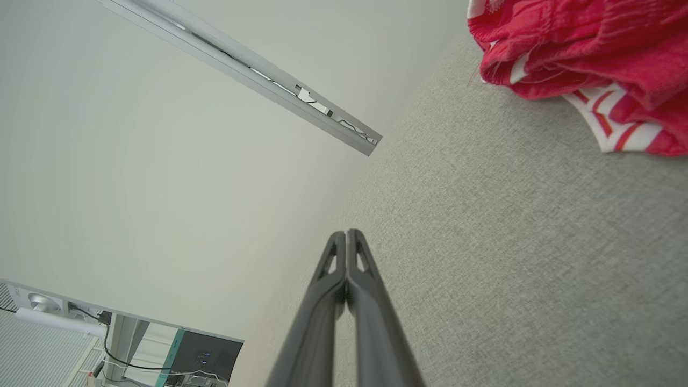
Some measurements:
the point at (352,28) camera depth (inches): 21.7
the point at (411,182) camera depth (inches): 10.2
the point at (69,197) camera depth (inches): 24.9
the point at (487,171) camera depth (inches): 7.2
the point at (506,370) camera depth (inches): 4.9
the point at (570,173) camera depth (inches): 5.4
